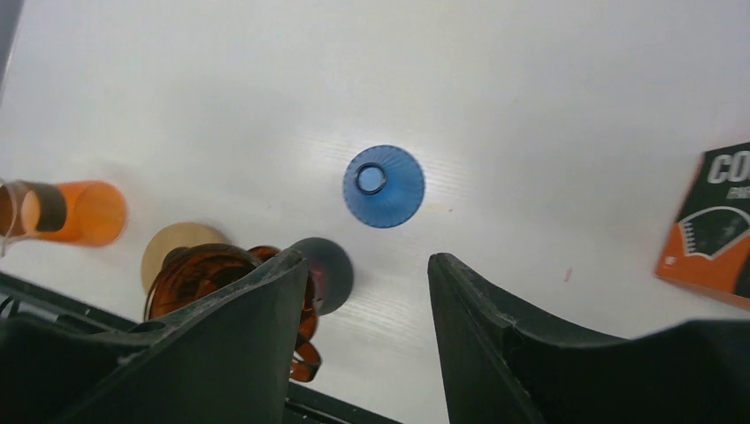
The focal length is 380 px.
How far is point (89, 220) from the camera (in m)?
0.474
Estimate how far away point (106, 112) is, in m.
0.518
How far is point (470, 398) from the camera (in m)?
0.091
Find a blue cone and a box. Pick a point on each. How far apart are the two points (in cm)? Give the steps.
Blue cone: at (384, 177), depth ≈ 36.3 cm
Box: at (704, 262), depth ≈ 32.3 cm
Difference in the image plane ≈ 28.3 cm
Depth difference = 36.3 - 32.3 = 4.0 cm
Total distance = sqrt(difference in the image plane^2 + depth difference^2) = sqrt(28.3^2 + 4.0^2) = 28.6 cm
